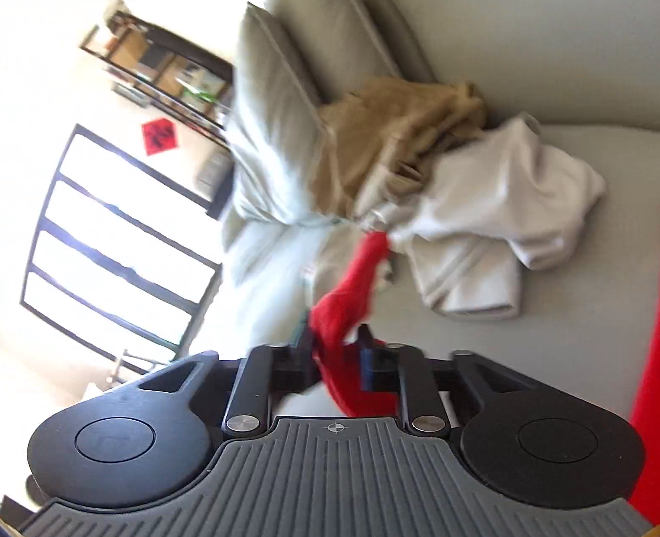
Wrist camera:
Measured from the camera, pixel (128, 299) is 243.7cm away.
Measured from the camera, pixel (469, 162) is 22.9cm away.
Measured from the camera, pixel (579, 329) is 15.0cm away.
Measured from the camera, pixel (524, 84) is 23.3cm away.
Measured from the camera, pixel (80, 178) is 206.9cm away.
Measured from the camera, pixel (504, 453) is 4.5cm away.
